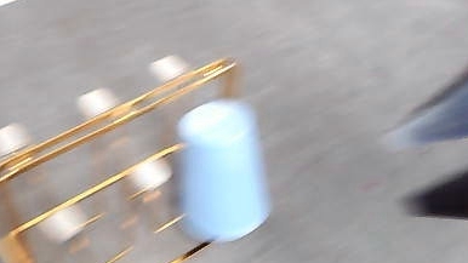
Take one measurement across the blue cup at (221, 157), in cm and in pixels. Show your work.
Physical span ~ 13.1 cm
Edges: (219, 99), (226, 240)
Span in pixels = sqrt((226 - 219)**2 + (240 - 99)**2) = 141 px
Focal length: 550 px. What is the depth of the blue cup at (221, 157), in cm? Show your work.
Distance from the camera = focal length * physical span / span in pixels = 550 * 13.1 / 141 = 51.1 cm
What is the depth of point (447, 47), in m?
0.760
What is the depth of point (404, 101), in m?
0.697
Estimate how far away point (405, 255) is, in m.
0.559
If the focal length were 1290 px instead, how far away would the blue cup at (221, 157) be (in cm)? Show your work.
Distance from the camera = focal length * physical span / span in pixels = 1290 * 13.1 / 141 = 119.9 cm
